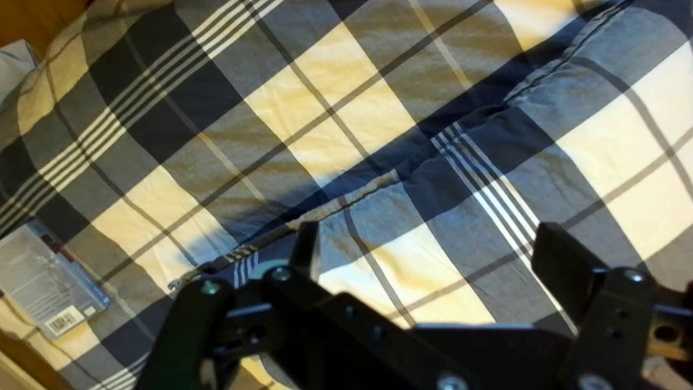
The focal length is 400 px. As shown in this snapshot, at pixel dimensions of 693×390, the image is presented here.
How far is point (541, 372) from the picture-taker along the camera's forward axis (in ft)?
0.268

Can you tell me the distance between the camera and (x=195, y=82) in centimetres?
50.7

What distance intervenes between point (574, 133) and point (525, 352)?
37.2 centimetres

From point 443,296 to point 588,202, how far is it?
173 mm

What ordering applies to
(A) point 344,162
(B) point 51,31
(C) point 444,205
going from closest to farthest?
1. (C) point 444,205
2. (A) point 344,162
3. (B) point 51,31

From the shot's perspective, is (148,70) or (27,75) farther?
(27,75)

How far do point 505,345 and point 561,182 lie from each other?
0.359 metres

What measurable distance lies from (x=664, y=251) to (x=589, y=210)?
0.296 feet

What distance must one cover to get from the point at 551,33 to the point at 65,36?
657 millimetres

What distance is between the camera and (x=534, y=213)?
40.3 cm

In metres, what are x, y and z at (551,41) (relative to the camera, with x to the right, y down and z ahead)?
(0.242, -0.185, 0.475)

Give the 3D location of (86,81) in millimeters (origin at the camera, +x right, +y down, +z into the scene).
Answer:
(-354, -155, 536)

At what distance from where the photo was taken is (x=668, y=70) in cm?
38.5

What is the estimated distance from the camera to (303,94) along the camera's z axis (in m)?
0.510

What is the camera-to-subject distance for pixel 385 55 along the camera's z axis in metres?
0.488

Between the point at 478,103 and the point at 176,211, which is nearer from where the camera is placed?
the point at 478,103

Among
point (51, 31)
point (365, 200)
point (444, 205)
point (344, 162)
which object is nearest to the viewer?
point (444, 205)

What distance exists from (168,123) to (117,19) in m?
0.152

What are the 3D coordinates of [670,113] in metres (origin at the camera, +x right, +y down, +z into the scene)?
(0.313, -0.081, 0.388)

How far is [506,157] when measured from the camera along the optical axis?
0.415 metres

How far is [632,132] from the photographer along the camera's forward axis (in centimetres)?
38.9

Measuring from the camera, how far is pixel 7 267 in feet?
1.983
